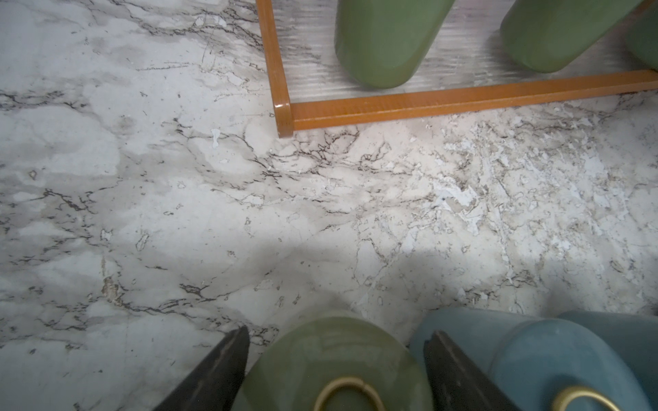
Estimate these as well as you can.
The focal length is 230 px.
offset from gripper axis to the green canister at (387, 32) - 0.03 m to the right and 0.12 m up
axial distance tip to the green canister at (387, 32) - 0.11 m
